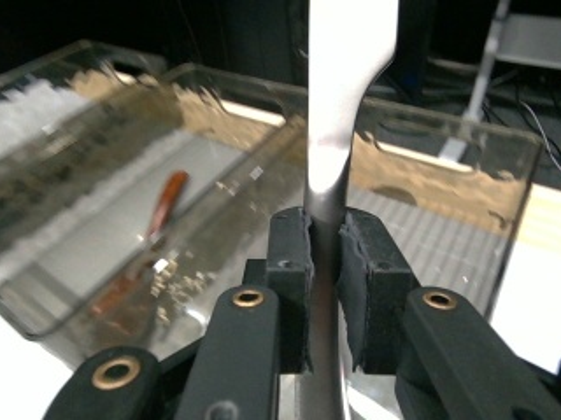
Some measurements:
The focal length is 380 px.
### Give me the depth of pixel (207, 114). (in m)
0.415 m

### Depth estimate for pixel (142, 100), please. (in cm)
36.1 cm

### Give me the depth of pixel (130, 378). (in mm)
53 mm

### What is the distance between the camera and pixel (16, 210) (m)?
0.317 m

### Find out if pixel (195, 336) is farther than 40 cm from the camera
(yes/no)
no

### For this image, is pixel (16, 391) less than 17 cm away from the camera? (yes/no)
no

